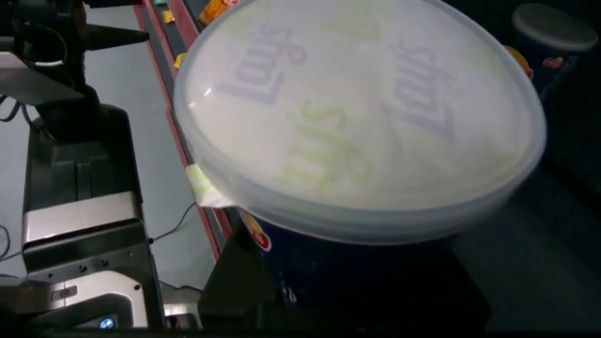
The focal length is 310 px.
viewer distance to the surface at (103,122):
0.513 metres.
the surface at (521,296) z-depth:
0.324 metres.
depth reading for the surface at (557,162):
0.374 metres.
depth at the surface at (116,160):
0.505 metres.
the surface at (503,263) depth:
0.345 metres.
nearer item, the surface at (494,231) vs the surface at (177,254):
The surface at (494,231).
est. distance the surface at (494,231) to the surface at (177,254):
1.048 metres.
